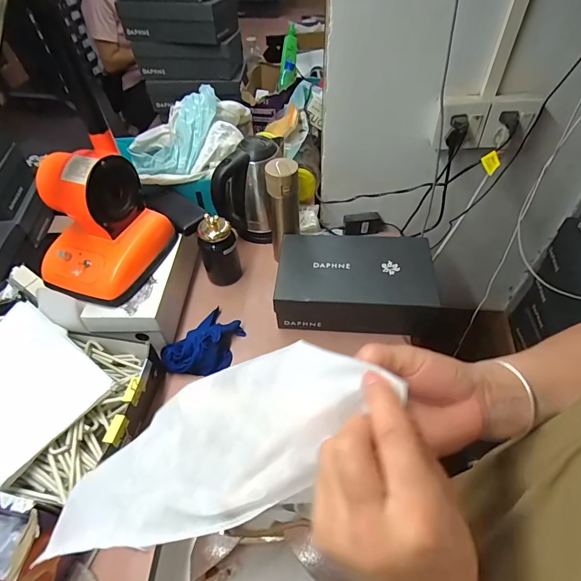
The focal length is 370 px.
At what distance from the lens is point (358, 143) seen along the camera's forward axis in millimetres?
773

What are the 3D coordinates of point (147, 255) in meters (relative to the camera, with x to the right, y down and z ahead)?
(-0.265, -0.065, 0.684)

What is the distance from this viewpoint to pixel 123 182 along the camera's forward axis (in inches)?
25.55

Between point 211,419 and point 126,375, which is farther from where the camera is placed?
point 126,375

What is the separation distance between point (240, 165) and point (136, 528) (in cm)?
65.9

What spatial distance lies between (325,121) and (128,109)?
1.510 metres

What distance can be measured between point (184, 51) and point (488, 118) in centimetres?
84.2

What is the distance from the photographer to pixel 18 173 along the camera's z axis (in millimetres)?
906

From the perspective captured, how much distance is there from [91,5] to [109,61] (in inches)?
7.81

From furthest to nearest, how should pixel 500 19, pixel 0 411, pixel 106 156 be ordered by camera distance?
pixel 500 19 > pixel 106 156 > pixel 0 411

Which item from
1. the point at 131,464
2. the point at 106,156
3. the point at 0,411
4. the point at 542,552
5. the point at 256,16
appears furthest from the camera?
the point at 256,16

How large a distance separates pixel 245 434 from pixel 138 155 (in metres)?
0.833

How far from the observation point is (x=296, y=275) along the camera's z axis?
27.98 inches

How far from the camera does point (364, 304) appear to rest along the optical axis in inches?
26.60

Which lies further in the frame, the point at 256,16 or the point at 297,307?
the point at 256,16

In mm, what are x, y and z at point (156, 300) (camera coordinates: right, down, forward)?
(-245, 19, 677)

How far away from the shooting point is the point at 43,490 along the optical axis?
52.3 cm

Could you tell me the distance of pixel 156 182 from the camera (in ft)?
2.725

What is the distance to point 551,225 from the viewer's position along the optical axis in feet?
2.946

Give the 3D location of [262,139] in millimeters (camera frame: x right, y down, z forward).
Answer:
(-59, -321, 793)

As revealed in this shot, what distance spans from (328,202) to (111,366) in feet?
1.853

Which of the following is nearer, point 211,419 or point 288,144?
point 211,419

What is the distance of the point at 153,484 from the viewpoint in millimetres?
279
